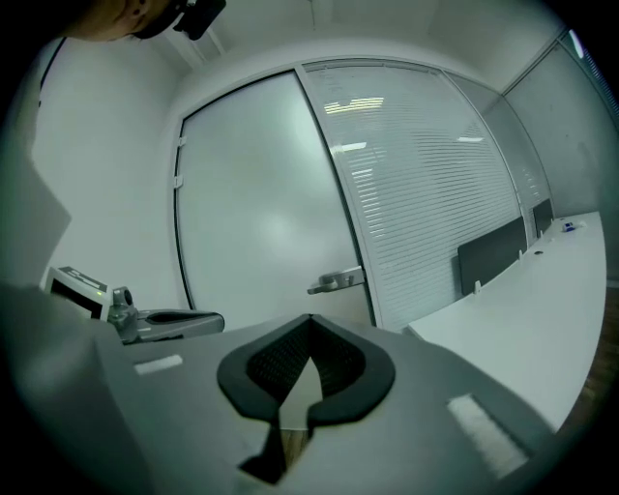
What's the camera's distance to the spot at (283, 165)? Around 0.589 m.
At which pixel can you see a handle, and how far away, in m? (338, 282), 0.533 m
How long would a straight line from the spot at (328, 253) to the spot at (259, 208) be? It's about 0.344 m.
